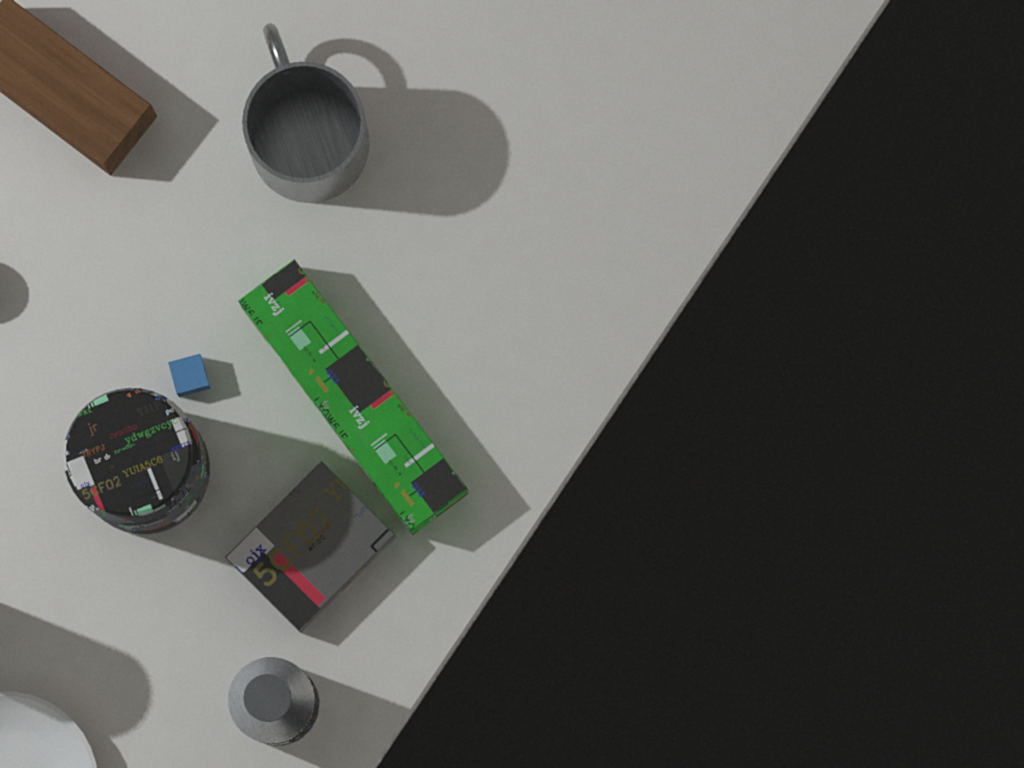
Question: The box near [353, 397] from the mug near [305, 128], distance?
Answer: ~0.19 m

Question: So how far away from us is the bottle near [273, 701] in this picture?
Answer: ~2.65 m

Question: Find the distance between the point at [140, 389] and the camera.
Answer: ~2.70 m

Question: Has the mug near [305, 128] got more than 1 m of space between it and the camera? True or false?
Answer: True

